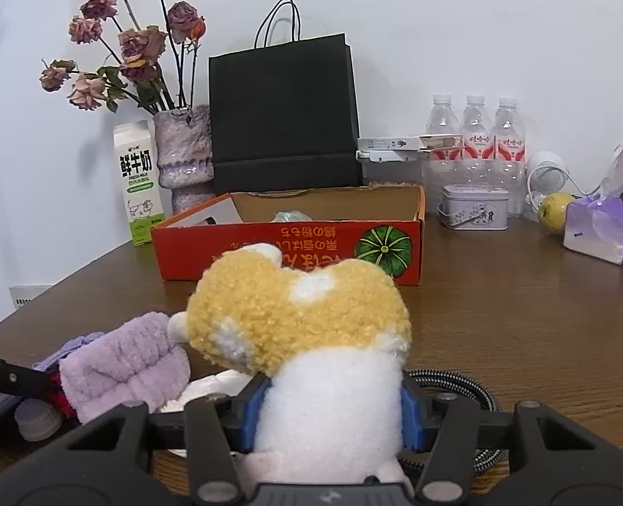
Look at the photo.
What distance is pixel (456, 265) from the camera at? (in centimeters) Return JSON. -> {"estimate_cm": 43}
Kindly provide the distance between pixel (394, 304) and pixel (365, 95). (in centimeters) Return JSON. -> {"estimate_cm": 62}
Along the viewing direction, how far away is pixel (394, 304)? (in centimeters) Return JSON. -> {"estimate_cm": 14}
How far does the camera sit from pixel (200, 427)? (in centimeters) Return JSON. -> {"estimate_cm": 8}
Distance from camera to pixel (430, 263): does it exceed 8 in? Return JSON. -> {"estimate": true}
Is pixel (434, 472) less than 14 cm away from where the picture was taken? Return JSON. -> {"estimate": true}
